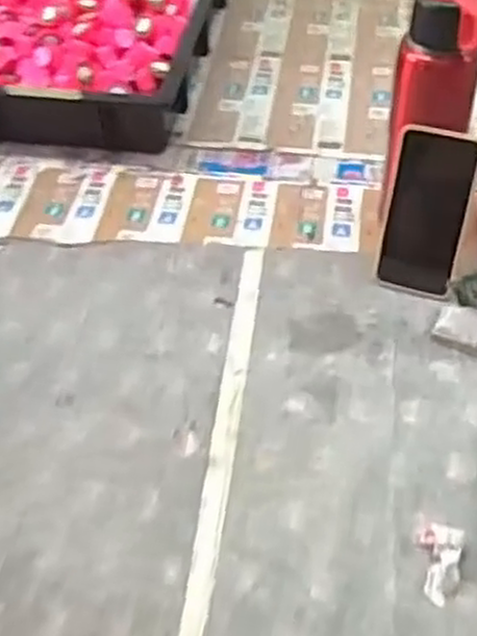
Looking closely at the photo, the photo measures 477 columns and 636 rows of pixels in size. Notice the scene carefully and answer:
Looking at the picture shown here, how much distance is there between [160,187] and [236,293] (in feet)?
0.597

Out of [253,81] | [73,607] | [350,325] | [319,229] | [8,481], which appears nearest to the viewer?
[73,607]

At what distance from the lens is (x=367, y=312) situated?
778mm

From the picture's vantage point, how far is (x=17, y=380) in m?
0.746

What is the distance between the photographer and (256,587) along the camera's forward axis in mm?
615

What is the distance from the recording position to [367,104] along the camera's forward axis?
0.995 metres

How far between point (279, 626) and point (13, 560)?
0.698 ft

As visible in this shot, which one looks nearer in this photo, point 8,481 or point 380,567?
point 380,567

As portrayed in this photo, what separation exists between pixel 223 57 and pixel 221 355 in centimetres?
48.9

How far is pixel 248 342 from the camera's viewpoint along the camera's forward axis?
0.766 metres

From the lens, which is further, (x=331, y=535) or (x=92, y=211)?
(x=92, y=211)

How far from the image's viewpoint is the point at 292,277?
81.9 centimetres

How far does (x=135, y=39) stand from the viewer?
958 mm

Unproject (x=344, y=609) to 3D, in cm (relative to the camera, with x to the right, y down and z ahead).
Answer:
(7.7, 21.1, 60.3)

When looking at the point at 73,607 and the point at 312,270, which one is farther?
the point at 312,270

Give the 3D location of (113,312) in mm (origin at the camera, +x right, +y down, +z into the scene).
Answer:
(-124, -5, 798)

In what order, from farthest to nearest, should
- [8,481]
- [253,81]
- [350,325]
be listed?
[253,81] → [350,325] → [8,481]

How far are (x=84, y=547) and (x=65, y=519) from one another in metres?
0.030

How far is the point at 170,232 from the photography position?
0.862 m

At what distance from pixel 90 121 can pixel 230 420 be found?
39.6cm

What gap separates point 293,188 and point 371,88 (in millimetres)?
216

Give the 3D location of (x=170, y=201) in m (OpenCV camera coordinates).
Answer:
(-0.076, -0.130, 0.896)

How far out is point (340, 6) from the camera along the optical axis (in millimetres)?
1142
